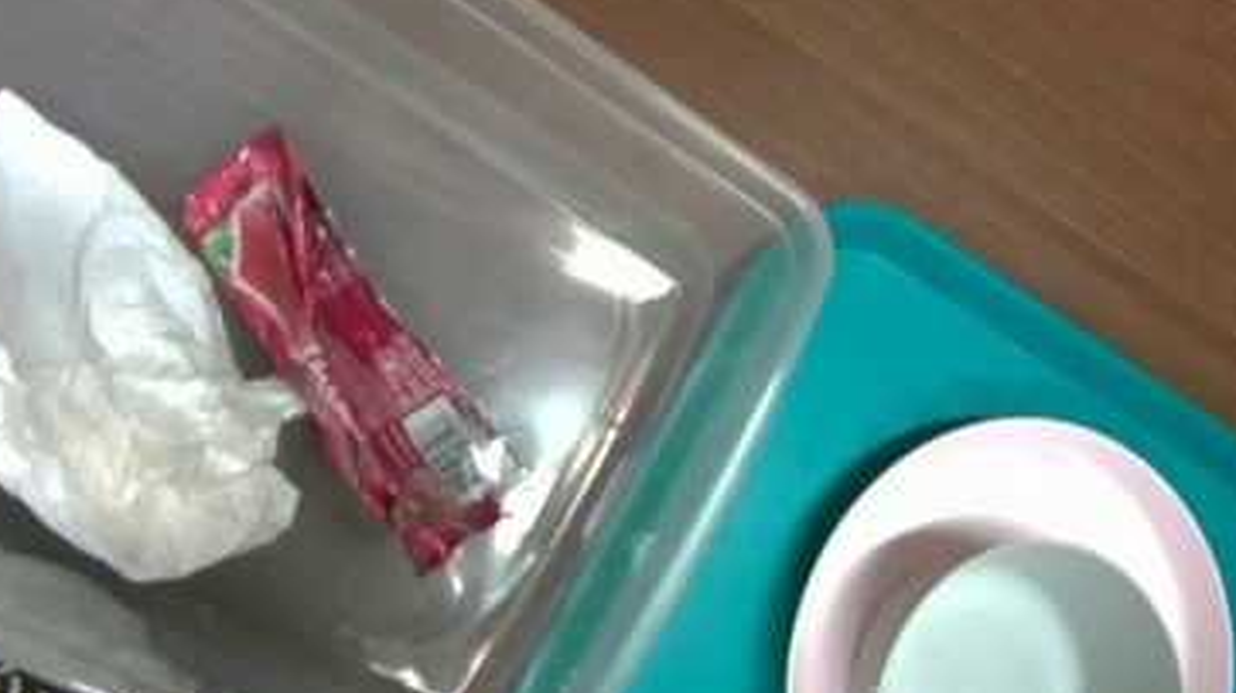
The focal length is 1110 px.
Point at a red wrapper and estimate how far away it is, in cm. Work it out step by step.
Pixel: (414, 445)
Endpoints: (219, 174), (474, 530)
Size in pixels = sqrt((474 - 219)^2 + (530 - 174)^2) = 438 px
Real size ≈ 12.7 cm
Distance = focal length * real size / size in pixels = 1110 * 12.7 / 438 = 32.2 cm
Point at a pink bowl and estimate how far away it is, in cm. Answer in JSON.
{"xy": [1022, 479], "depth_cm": 41.8}
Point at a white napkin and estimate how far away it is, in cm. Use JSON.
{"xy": [35, 356], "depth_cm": 28.4}
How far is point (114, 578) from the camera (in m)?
0.312
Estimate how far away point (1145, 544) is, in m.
0.430
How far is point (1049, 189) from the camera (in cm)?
44.3
